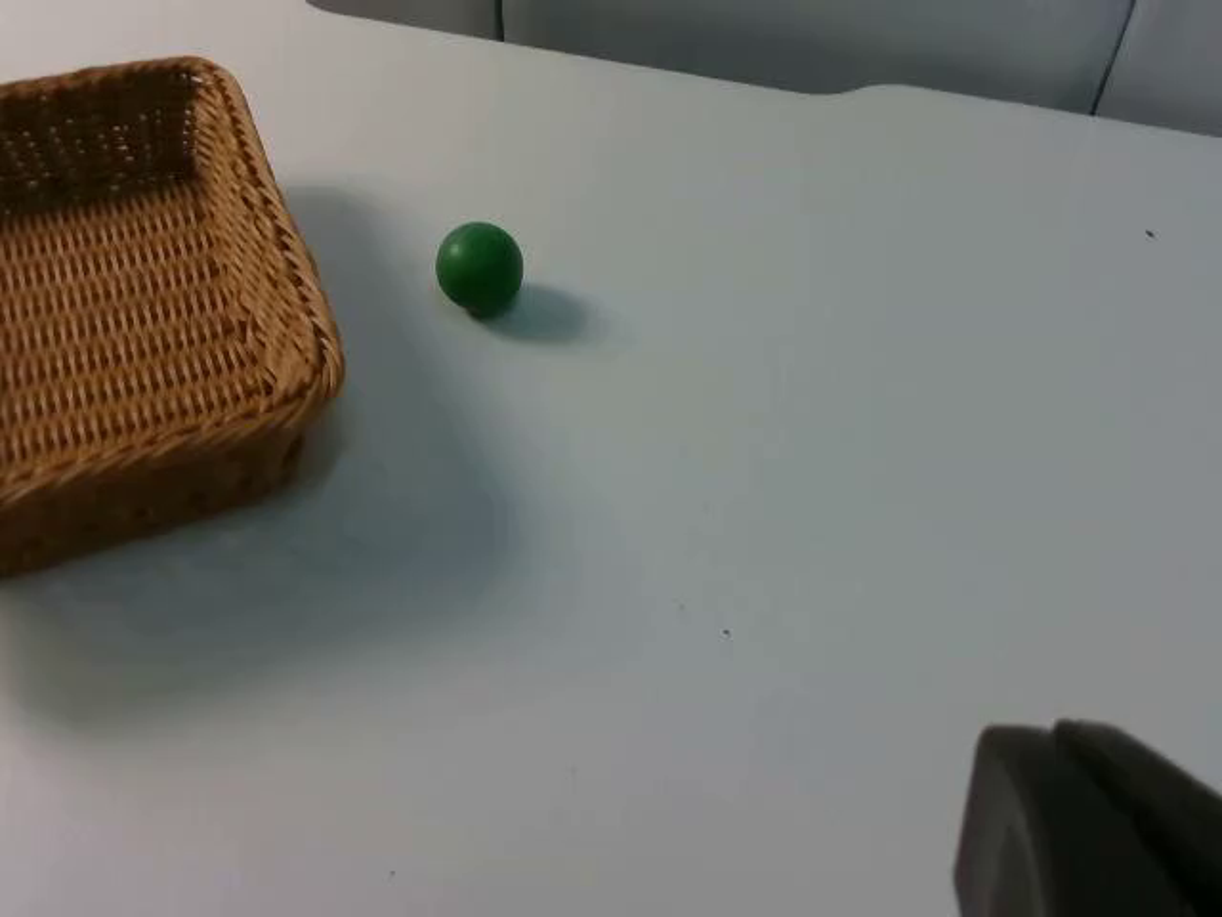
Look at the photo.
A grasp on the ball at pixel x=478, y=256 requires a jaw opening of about 4.2 centimetres.
